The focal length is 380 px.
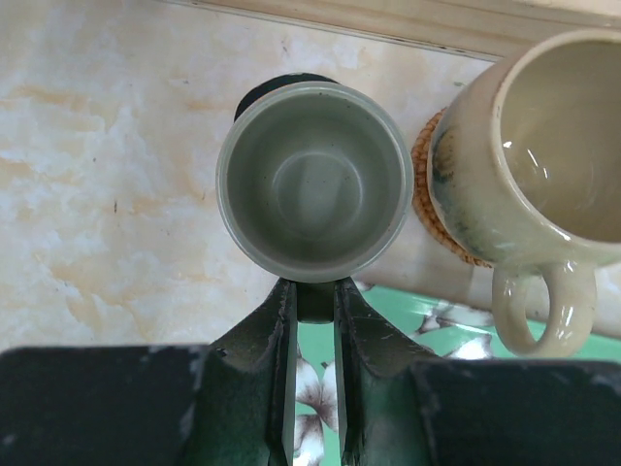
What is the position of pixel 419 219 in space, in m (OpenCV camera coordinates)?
(0.063, -0.008, 0.230)

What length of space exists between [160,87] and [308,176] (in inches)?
6.37

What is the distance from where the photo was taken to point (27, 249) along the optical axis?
0.769 feet

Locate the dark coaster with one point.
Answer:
(260, 92)

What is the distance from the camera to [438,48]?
0.788 ft

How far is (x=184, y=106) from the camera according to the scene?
243 millimetres

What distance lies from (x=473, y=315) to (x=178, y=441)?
0.205 m

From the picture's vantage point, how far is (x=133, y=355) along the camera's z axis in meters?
0.035

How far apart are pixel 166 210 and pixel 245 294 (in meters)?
0.073

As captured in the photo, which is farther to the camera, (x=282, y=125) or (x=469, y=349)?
(x=469, y=349)

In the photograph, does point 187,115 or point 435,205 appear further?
point 187,115

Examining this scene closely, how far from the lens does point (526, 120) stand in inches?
8.40

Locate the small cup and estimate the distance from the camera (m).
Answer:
(312, 180), 0.139 m

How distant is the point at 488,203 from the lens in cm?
14.5

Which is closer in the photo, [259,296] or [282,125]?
[282,125]

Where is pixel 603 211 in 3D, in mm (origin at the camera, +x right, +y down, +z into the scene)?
(134, -11, 175)

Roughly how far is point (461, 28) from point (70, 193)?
259mm

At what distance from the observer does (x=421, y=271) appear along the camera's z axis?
0.747 ft

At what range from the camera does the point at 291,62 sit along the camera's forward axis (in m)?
0.245
